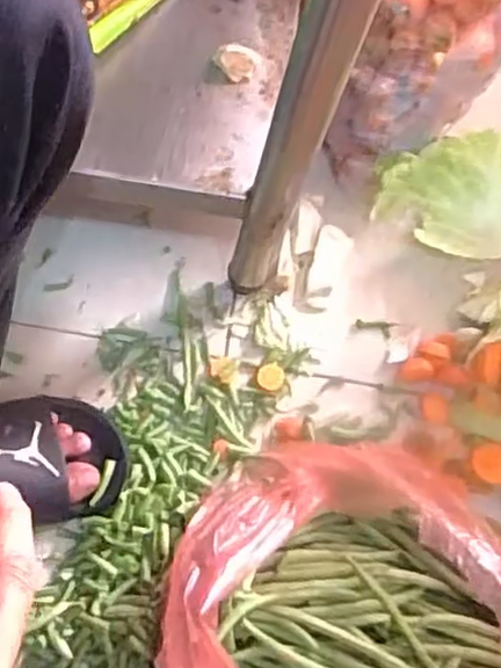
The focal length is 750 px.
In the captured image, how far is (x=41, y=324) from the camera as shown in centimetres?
73.1

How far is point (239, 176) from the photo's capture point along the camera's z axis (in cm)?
61.9

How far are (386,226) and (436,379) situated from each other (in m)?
0.171

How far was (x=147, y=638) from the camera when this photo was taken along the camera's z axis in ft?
2.033

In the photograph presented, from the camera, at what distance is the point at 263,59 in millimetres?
655

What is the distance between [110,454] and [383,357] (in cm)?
28.7

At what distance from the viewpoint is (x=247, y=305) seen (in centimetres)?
76.8

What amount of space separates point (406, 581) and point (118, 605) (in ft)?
0.780

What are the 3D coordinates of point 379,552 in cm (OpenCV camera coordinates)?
(10.5, 18.5, 67.2)

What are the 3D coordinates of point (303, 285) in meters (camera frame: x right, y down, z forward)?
(0.049, -0.050, 0.778)

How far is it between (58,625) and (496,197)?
0.608 metres

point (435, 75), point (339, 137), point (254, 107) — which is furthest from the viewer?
point (339, 137)

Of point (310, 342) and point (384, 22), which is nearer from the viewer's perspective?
point (384, 22)

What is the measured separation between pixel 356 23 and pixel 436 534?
0.340 metres

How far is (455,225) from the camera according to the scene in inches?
33.33

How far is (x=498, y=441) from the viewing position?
0.736 meters

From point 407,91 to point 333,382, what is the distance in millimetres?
284

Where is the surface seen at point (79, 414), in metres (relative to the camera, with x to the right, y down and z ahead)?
(-0.161, 0.075, 0.685)

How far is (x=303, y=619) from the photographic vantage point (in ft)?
1.995

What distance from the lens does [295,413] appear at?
736 mm

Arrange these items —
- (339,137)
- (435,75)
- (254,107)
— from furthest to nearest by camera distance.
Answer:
1. (339,137)
2. (435,75)
3. (254,107)

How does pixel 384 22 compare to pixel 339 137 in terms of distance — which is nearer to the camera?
pixel 384 22
